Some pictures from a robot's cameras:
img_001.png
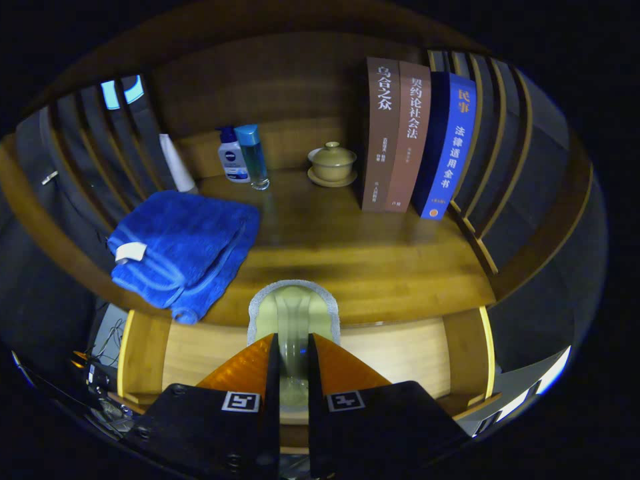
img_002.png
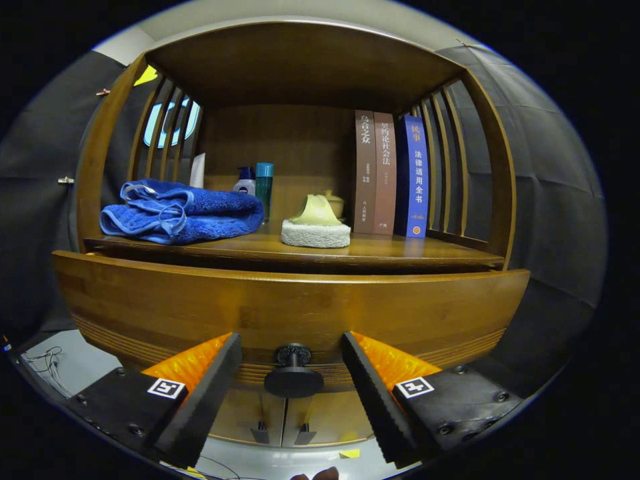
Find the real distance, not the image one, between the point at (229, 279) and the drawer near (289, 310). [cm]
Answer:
4.4
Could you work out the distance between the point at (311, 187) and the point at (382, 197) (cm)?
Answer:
20.2
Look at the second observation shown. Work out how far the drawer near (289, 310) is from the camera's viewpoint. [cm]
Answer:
13.2
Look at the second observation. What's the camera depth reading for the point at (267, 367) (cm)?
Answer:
13.3
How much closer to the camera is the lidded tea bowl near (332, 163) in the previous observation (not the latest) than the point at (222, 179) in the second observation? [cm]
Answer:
14.7
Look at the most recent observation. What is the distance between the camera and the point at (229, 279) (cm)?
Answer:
12.4
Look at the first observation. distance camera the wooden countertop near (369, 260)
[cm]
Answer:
26.8
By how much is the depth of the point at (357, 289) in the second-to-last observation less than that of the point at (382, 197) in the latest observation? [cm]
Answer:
12.7
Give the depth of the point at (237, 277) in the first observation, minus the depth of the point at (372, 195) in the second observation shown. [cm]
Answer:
-11.6
